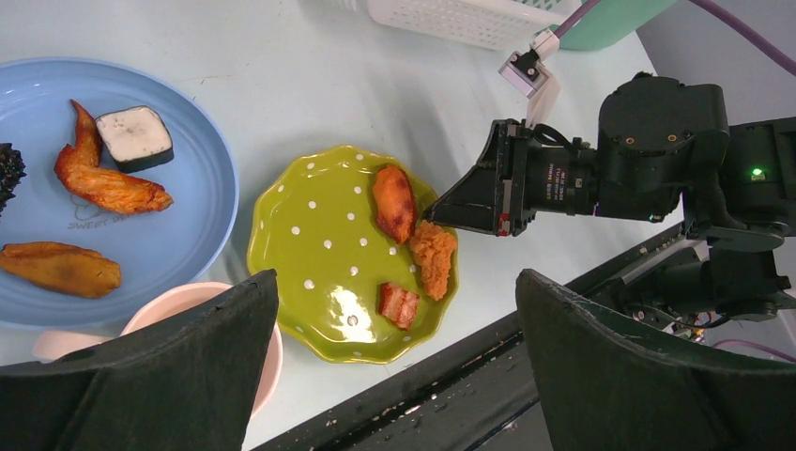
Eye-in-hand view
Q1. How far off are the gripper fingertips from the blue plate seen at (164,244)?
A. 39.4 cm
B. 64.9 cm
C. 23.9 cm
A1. C

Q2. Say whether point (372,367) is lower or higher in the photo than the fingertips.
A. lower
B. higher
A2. A

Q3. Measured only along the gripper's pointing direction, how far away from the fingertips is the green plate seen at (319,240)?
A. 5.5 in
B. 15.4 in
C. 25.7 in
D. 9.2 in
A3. A

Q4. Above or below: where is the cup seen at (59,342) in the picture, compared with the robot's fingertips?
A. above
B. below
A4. B

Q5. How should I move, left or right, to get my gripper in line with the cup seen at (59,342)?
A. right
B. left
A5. B

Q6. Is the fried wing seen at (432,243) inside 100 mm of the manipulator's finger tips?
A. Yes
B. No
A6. B

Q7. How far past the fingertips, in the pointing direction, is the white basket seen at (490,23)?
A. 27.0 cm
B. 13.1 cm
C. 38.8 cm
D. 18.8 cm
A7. C

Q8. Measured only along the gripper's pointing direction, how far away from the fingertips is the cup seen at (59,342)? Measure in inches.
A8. 0.4 in

